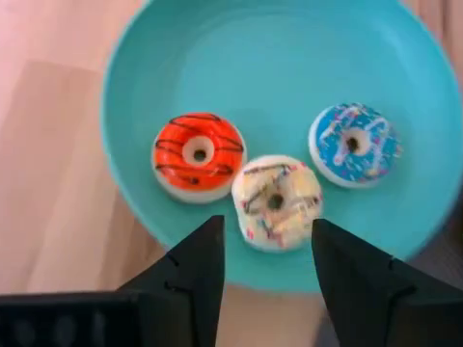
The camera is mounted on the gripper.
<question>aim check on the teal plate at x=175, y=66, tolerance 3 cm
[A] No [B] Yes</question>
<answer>A</answer>
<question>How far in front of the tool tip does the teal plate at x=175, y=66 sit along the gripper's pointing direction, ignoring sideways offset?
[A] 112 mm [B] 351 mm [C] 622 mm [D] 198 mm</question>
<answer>A</answer>
